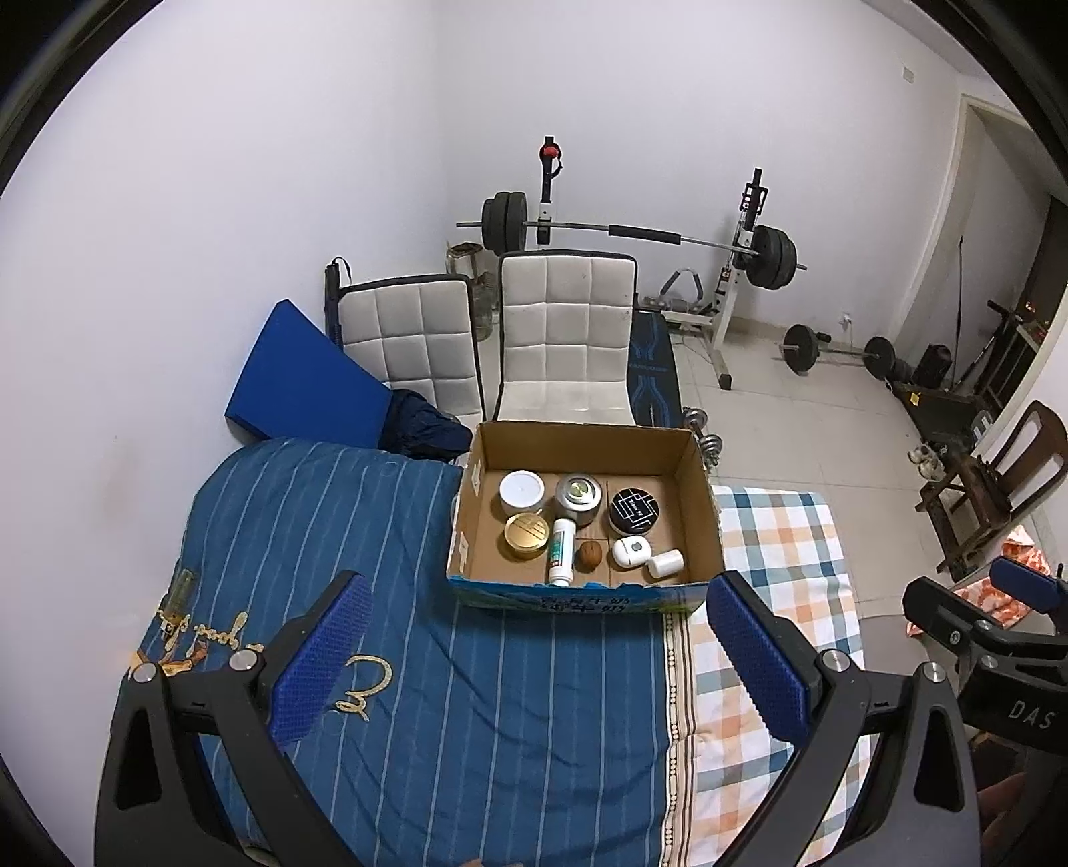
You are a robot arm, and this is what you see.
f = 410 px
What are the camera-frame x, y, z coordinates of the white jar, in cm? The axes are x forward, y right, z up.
(60.4, -2.1, -5.4)
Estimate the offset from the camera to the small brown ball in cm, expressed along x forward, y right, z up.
(55.8, 7.5, -14.4)
